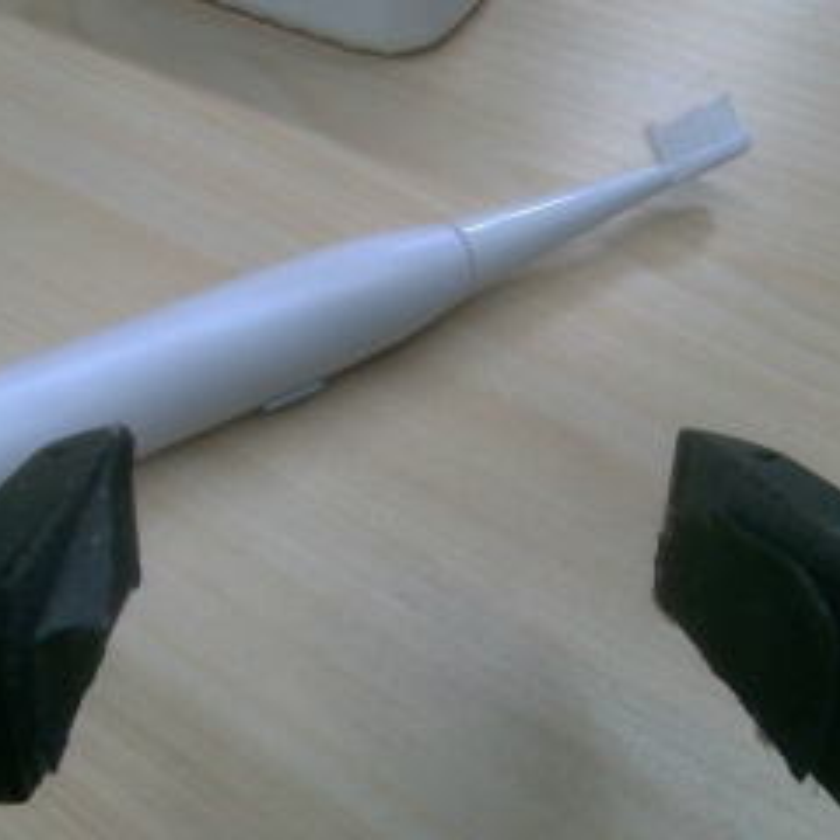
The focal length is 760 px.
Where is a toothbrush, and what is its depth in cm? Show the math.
Location: (110, 376)
Opposite edges: (180, 302), (225, 420)
Size in the image = sqrt((225 - 180)^2 + (420 - 302)^2) = 126 px
Physical size: about 2.4 cm
Depth = focal length * physical size / size in the image = 760 * 2.4 / 126 = 14.5 cm
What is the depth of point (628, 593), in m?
0.136
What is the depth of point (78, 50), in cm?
22.5
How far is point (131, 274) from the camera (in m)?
0.178
